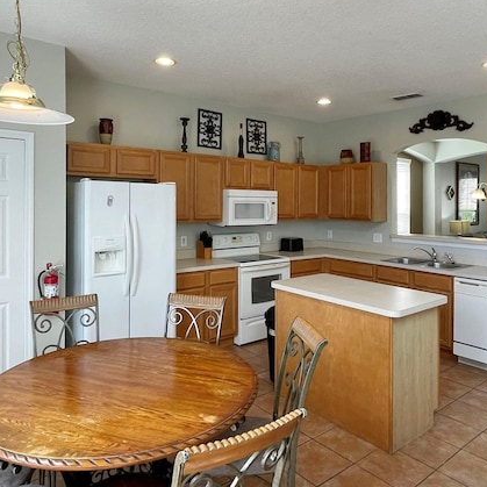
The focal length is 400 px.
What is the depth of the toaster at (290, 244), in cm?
549.6
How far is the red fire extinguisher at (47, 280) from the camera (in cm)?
296.0
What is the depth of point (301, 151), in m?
5.766
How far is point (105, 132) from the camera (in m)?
3.830
